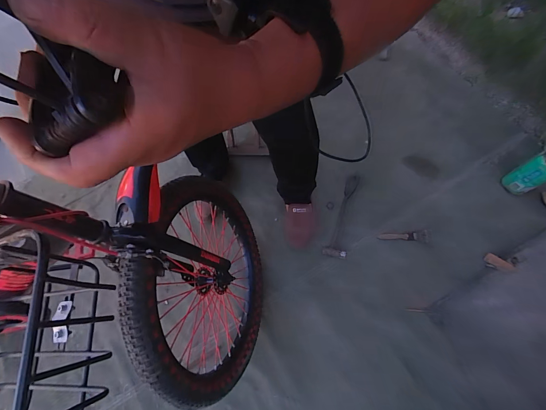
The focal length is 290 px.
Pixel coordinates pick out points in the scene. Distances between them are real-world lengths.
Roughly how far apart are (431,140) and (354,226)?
1.673 feet

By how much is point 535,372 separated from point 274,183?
84.2 centimetres

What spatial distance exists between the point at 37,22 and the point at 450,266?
3.153ft

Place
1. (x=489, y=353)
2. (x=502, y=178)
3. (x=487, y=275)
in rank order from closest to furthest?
(x=489, y=353) → (x=487, y=275) → (x=502, y=178)

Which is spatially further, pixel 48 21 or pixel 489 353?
pixel 489 353

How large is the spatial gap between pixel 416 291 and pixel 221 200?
58.8 centimetres

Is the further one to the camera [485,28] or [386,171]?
[485,28]

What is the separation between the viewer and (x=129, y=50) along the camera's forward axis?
143 millimetres

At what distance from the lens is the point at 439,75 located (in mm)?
1186

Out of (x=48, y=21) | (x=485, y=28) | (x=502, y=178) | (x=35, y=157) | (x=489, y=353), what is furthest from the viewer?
(x=485, y=28)

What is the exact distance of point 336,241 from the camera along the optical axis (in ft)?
2.994

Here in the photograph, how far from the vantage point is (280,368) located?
796 millimetres

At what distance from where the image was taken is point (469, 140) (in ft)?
3.554

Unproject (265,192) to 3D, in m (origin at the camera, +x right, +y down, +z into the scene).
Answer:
(-0.025, -0.042, 1.005)

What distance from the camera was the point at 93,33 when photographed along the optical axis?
0.434 feet

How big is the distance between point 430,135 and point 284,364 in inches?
38.48

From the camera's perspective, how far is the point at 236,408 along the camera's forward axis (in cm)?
77.9

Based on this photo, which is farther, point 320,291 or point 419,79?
point 419,79

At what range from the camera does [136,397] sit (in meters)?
0.816

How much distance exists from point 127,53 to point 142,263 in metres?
0.414

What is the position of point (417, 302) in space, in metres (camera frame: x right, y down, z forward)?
(0.391, 0.264, 0.785)

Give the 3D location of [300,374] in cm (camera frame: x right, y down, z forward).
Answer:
(7.4, 45.8, 78.7)

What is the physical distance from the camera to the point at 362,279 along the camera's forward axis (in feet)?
2.775
